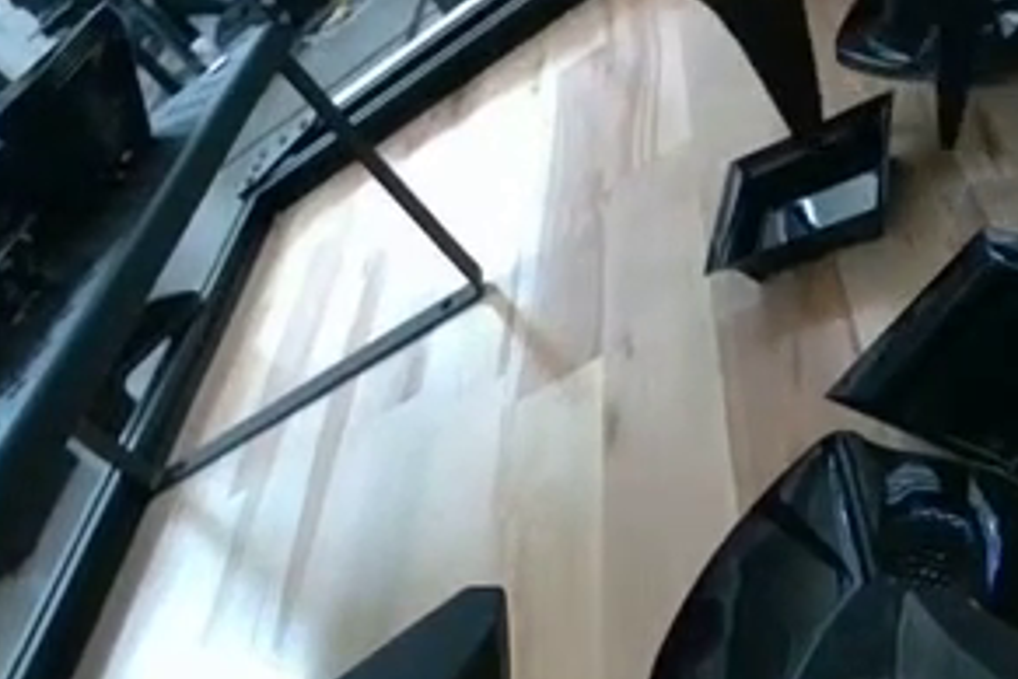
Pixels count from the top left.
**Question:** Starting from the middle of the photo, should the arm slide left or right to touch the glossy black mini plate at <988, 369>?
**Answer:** right

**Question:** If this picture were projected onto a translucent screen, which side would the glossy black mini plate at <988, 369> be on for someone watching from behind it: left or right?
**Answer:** left

